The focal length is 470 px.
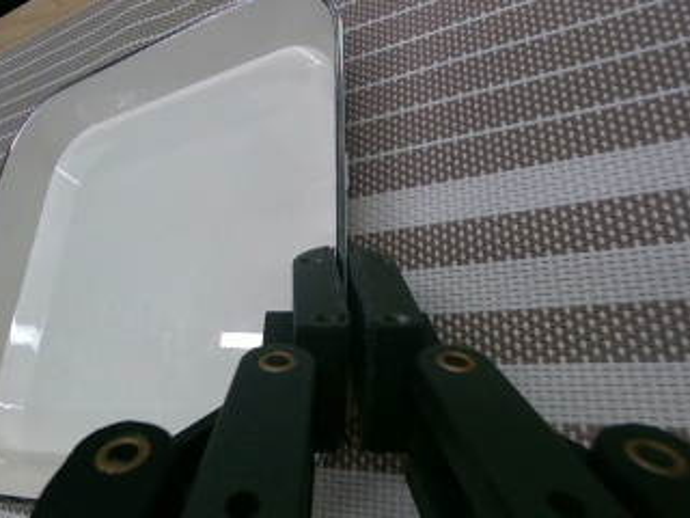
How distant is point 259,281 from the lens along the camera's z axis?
0.392 ft

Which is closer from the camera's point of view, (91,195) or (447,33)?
(447,33)

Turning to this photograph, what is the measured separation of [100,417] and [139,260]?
0.05 meters

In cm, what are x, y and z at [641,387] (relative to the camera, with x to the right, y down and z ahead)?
(5.5, 2.4, 9.2)

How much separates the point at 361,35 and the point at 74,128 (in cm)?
13.0

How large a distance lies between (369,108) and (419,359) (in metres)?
0.09

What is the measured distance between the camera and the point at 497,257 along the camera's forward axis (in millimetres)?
111

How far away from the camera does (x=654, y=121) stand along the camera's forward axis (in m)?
0.11

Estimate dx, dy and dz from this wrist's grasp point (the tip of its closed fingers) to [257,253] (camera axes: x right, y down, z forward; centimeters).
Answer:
(-2.2, -0.8, 1.2)

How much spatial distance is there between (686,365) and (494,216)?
46mm

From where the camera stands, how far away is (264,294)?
116 millimetres

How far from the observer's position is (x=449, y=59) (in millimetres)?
136

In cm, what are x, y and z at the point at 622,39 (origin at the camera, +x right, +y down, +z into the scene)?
(6.6, -5.2, 11.8)

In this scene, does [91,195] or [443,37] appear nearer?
[443,37]

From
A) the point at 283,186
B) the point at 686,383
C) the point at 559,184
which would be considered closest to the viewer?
the point at 686,383

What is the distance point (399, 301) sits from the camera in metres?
0.08

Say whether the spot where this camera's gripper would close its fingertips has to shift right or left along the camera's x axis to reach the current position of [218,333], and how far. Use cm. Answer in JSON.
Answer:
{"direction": "left", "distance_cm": 3.1}

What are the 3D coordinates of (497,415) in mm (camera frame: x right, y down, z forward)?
(19, 19, 60)

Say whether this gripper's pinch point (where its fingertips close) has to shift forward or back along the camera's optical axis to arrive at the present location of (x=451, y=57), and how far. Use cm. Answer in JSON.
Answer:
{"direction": "forward", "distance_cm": 2.3}

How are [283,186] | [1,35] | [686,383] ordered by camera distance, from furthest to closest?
[1,35]
[283,186]
[686,383]

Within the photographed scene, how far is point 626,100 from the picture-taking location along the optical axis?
0.369ft

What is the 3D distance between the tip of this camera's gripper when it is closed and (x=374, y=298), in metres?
0.03

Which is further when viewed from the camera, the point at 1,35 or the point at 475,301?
the point at 1,35

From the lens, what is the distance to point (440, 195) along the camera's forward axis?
0.12 m

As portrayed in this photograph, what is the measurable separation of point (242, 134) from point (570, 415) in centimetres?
12.4

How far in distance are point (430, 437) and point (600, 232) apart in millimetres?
62

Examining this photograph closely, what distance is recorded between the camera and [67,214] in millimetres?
181
